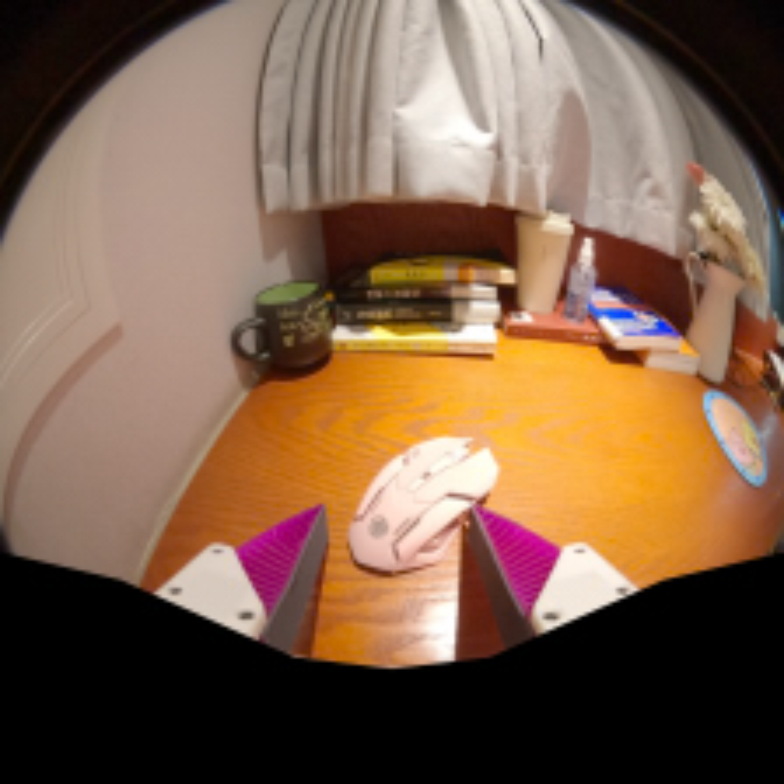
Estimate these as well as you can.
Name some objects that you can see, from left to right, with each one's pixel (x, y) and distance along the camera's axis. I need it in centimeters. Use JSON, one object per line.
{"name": "black mug", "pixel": [292, 320], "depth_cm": 31.2}
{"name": "book", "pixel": [348, 313], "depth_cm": 40.4}
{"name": "book", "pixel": [386, 292], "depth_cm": 39.7}
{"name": "pink computer mouse", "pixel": [411, 512], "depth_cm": 17.5}
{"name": "book", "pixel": [421, 267], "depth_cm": 40.2}
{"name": "book", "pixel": [435, 337], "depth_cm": 37.1}
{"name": "white paper cup", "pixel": [544, 243], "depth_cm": 35.4}
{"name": "book", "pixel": [554, 323], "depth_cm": 40.0}
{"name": "clear spray bottle", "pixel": [582, 278], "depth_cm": 35.6}
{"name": "book", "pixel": [628, 323], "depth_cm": 35.1}

